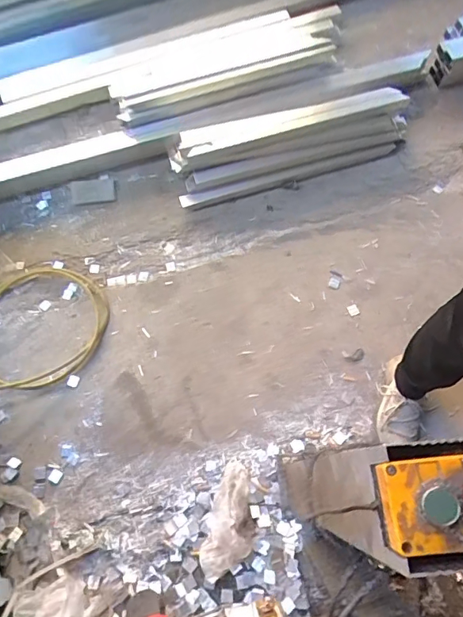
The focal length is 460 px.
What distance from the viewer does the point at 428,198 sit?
1.389m

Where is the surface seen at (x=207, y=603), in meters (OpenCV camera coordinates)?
(-0.052, 0.641, 1.007)

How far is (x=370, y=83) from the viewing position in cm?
149.7

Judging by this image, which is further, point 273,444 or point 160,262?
point 160,262

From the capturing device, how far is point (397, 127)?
146.0cm

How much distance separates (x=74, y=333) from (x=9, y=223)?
16.27 inches

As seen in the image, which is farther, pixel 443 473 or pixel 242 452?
pixel 242 452

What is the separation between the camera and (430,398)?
1.155m

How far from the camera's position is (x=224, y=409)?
1.183m

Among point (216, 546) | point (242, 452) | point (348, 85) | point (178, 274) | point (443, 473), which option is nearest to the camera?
point (443, 473)

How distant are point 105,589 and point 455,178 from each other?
1443mm

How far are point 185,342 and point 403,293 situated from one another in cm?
61.8

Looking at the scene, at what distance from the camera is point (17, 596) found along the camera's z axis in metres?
0.993

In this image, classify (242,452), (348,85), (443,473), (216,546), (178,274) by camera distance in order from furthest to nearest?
(348,85) > (178,274) > (242,452) > (216,546) > (443,473)

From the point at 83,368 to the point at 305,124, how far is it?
3.174ft

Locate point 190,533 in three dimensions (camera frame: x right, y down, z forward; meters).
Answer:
(-0.094, 0.516, 1.066)

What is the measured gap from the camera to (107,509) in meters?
1.087

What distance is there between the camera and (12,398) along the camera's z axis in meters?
1.193

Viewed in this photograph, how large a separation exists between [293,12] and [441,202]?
840 millimetres

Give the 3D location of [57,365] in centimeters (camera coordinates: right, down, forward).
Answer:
(-46.5, 15.4, 124.0)

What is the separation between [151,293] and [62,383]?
0.336 m

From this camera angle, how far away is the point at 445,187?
4.590ft
